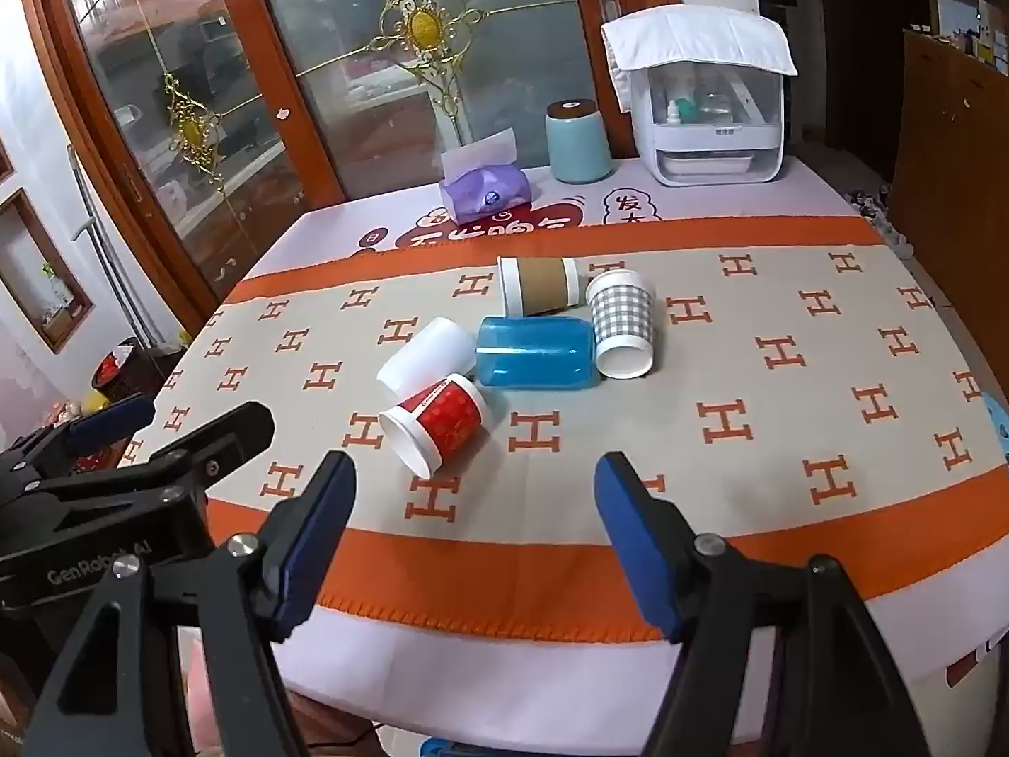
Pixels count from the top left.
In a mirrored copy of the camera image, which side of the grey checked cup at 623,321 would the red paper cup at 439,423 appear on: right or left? right
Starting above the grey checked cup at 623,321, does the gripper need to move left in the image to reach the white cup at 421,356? yes
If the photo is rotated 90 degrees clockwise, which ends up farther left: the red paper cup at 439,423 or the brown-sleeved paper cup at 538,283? the red paper cup
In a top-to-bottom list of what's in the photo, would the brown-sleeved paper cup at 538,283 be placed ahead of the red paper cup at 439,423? yes
